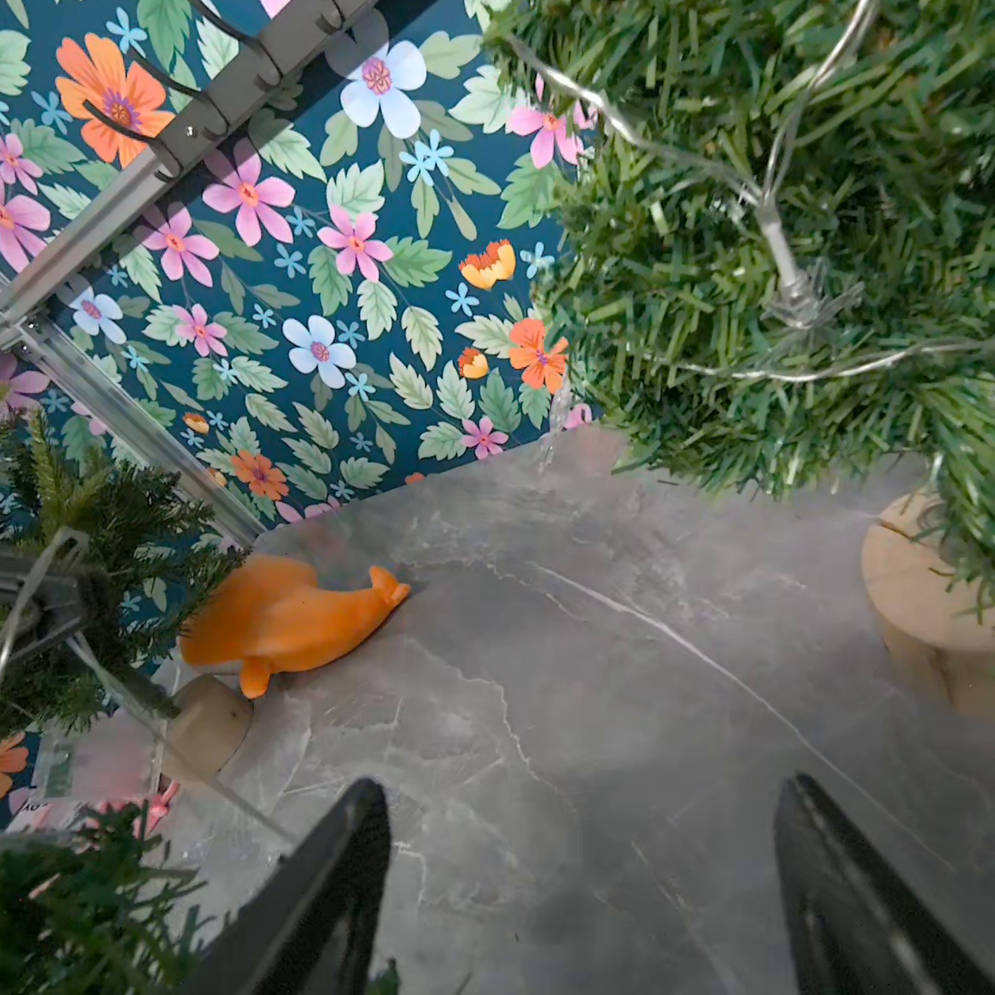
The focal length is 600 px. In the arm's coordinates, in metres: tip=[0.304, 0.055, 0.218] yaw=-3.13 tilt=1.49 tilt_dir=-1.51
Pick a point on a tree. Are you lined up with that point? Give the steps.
Tree: at (842, 270)
Going straight down, the gripper lands: below the picture
Error right in the picture ≈ 0.085 m
Error up in the picture ≈ 0.100 m
Picture right, in the arm's axes = (cos(yaw), sin(yaw)) = (cos(-3.13), sin(-3.13)) = (-1.000, -0.012)
Picture up, in the arm's axes = (-sin(yaw), cos(yaw)) = (0.012, -1.000)
Move = error right · picture right + error up · picture up = 0.085 · (-1.000, -0.012) + 0.100 · (0.012, -1.000) = (-0.084, -0.101) m
New position = tip + move = (0.304, 0.055) + (-0.084, -0.101) = (0.220, -0.046) m
Distance to move = √((-0.084)² + (-0.101)²) = 0.131 m
Lined up (within 0.02 m)? 0.131 ≥ 0.02, so no
